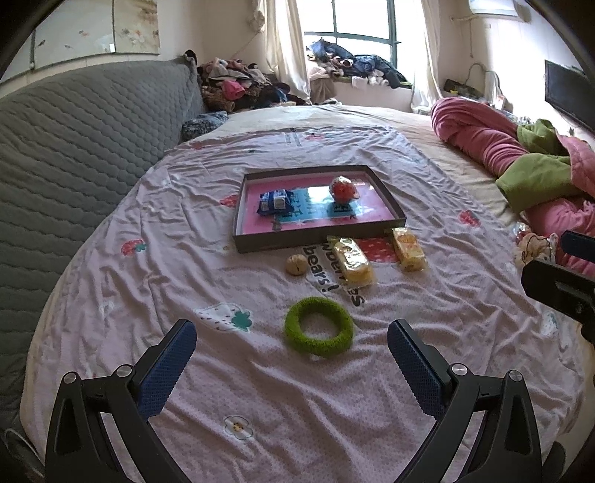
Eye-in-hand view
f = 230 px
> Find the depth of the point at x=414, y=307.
265 mm
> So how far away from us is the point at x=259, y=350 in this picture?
244 mm
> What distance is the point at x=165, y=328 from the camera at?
268 mm
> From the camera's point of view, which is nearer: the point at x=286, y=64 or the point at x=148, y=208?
the point at x=148, y=208
